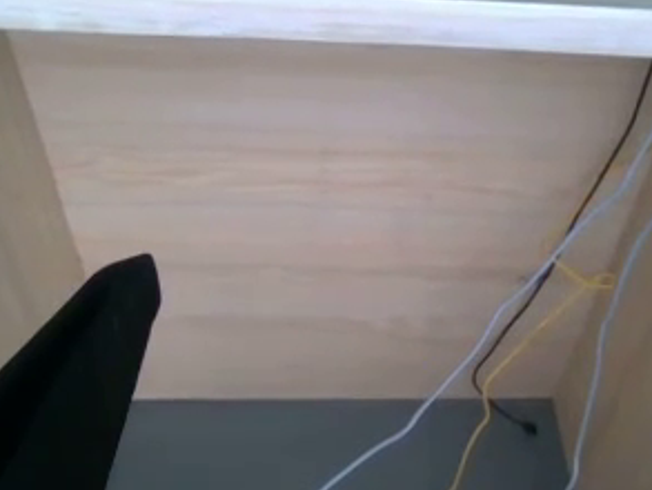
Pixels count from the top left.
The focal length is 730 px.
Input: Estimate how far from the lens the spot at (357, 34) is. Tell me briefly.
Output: Measured from the camera, the spot at (357, 34) is 24.7 centimeters away.
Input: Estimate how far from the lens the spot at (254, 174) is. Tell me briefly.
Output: Measured from the camera, the spot at (254, 174) is 93.3 centimeters away.
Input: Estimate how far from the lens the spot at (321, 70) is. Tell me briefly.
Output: Measured from the camera, the spot at (321, 70) is 83.9 centimeters away.
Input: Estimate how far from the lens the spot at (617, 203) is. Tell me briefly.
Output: Measured from the camera, the spot at (617, 203) is 92.3 centimeters away.
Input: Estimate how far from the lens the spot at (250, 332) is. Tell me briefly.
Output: Measured from the camera, the spot at (250, 332) is 112.8 centimeters away.
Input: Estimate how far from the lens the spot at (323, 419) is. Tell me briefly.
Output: Measured from the camera, the spot at (323, 419) is 120.6 centimeters away.
